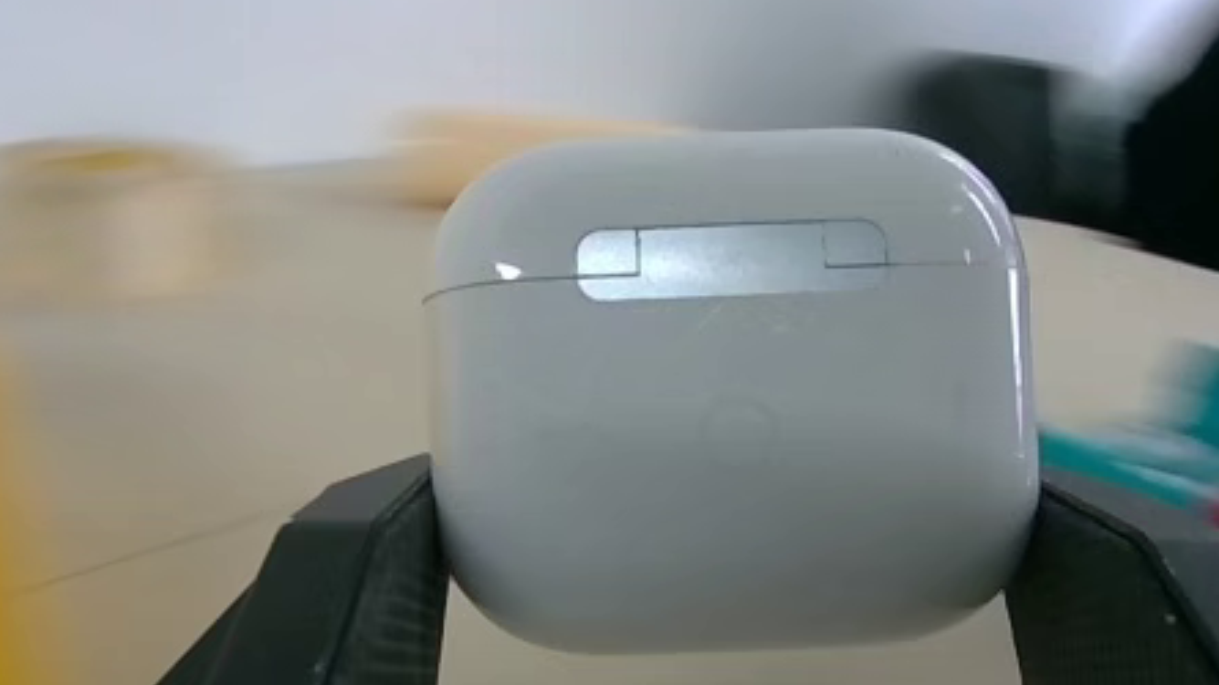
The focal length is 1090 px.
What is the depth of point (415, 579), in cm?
8.9
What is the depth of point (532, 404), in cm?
9.0
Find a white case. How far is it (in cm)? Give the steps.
Position in the image: (738, 374)
Edges: (434, 401), (1028, 380)
Size in the image = √((1028 - 434)² + (401 - 380)²) = 594 px
True size ≈ 5.0 cm
Distance from the camera = focal length × true size / size in the image = 1090 × 5.0 / 594 = 9.2 cm
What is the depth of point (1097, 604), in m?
0.081
